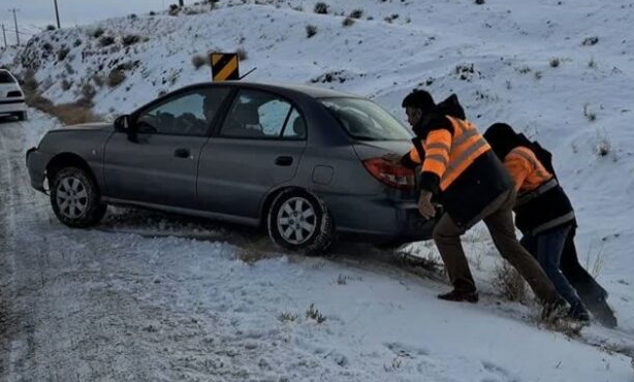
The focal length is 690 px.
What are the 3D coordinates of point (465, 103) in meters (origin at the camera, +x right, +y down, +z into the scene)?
(2.63, -1.55, 12.29)

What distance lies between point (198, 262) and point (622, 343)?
10.5 ft

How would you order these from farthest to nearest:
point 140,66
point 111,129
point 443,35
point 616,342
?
point 140,66 → point 443,35 → point 111,129 → point 616,342

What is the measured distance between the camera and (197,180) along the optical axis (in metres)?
6.19

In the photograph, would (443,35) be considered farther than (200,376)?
Yes

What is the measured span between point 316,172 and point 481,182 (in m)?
1.41

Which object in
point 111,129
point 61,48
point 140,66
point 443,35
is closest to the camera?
point 111,129

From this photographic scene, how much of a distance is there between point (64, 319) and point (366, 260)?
95.8 inches

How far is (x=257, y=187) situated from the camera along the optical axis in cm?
585

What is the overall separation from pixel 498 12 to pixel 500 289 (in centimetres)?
1528

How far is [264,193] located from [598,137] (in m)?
5.59

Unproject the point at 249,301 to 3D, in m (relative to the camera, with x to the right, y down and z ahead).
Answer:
(-0.46, 0.76, 4.74)

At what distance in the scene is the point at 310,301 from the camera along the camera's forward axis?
473 centimetres

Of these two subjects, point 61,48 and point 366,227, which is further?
point 61,48

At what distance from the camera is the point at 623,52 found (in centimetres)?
1343

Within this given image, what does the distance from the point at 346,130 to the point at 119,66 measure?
70.4 ft

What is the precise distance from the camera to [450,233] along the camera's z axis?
4.90 metres

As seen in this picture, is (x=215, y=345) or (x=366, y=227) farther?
(x=366, y=227)

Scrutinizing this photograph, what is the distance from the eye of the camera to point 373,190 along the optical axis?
533 centimetres

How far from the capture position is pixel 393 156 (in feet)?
17.8

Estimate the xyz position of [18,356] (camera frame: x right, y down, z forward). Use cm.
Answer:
(-175, 97, 406)

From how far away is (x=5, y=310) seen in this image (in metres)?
4.80

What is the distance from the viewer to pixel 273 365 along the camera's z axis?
3793 mm
